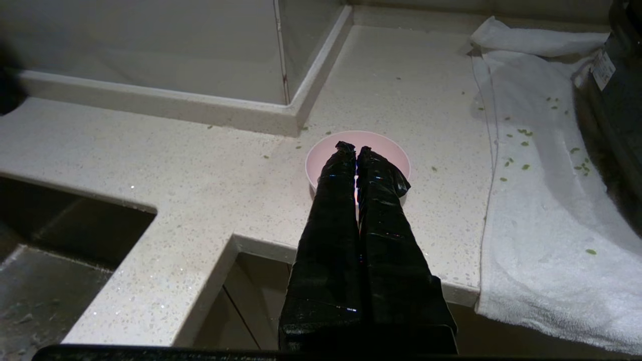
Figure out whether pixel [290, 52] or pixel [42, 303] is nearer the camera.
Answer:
pixel [290, 52]
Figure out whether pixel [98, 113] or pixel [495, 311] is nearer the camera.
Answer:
pixel [495, 311]
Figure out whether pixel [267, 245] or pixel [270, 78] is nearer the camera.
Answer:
pixel [267, 245]
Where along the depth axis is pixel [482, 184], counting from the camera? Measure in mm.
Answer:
about 428 millimetres
